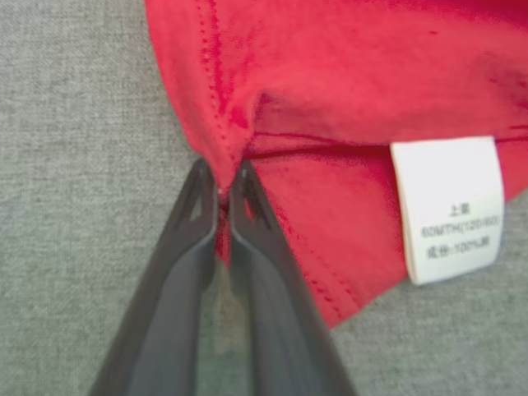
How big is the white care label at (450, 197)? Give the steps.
Real size ≈ 3.2 cm
Edge pixels: (443, 139), (461, 274)
Apparent size = sqrt((461 - 443)^2 + (274 - 139)^2) = 136 px
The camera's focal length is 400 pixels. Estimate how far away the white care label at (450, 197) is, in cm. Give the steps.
Depth = focal length * real size / apparent size = 400 * 3.2 / 136 = 9.4 cm
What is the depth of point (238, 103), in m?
0.097
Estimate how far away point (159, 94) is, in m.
0.113
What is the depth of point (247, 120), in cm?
9.5
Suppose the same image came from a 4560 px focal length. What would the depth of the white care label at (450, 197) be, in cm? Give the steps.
Depth = focal length * real size / apparent size = 4560 * 3.2 / 136 = 107.3 cm
